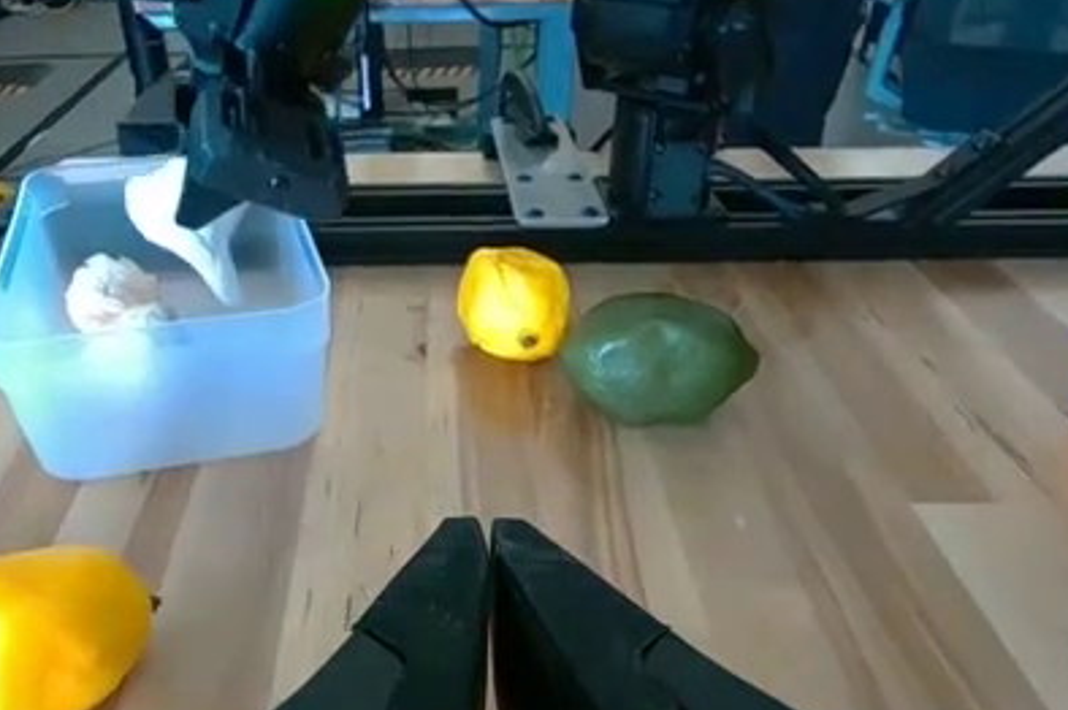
Q1. For a two-finger grasp, how wide is the dull green fruit seen at 662,359 (mm)? Digits only.
A1. 61

Q2. As seen in the photo, which lies farther from the camera: the lemon seen at 12,643 or the dull green fruit seen at 662,359?
A2. dull green fruit

